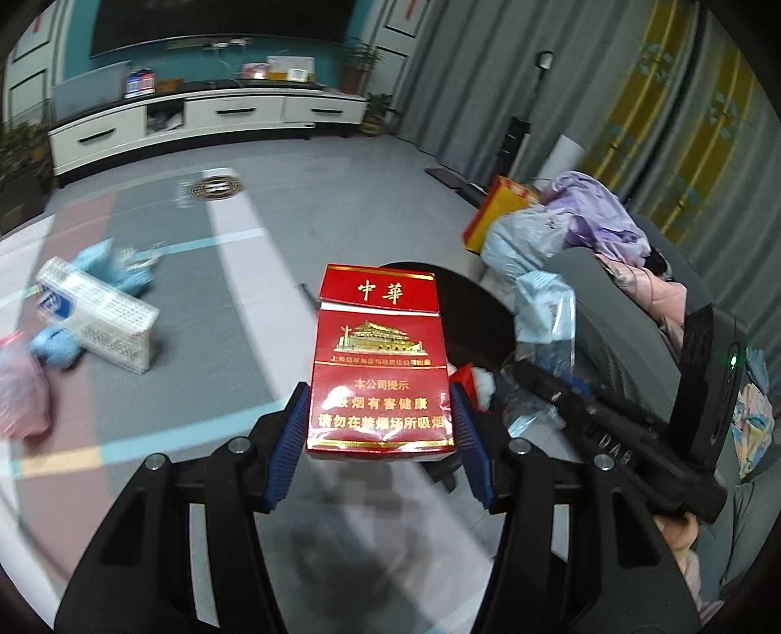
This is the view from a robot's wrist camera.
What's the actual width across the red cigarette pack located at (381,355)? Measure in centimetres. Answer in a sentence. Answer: To fit around the red cigarette pack located at (381,355), the fingers should spread 5.3 centimetres.
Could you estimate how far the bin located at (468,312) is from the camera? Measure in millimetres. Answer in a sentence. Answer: Relative to the camera, the bin located at (468,312) sits at a depth of 385 millimetres.
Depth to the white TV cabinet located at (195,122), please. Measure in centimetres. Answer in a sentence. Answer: The distance between the lens and the white TV cabinet located at (195,122) is 117.0 centimetres.
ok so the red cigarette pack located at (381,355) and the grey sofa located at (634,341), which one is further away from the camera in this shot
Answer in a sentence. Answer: Measured from the camera, the farther of the red cigarette pack located at (381,355) and the grey sofa located at (634,341) is the grey sofa.
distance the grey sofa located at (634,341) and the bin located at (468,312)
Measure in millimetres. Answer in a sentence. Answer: The 3D distance between the grey sofa located at (634,341) and the bin located at (468,312) comes to 470 millimetres.
